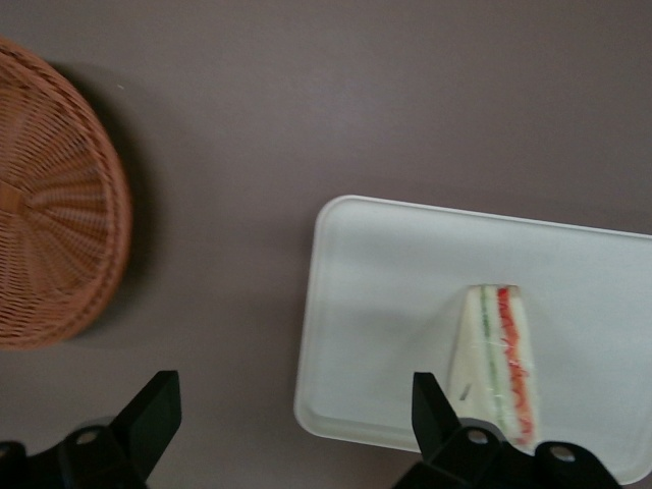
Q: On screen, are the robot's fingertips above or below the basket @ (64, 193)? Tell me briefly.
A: The robot's fingertips appear below the basket @ (64, 193) in the image.
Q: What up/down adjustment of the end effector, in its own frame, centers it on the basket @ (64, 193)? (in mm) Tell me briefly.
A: About 70 millimetres up.
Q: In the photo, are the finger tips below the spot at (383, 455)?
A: No.
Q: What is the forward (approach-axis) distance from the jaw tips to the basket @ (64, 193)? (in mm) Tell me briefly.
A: 244 millimetres more.
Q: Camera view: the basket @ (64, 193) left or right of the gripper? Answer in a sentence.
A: For the basket @ (64, 193), it's left.
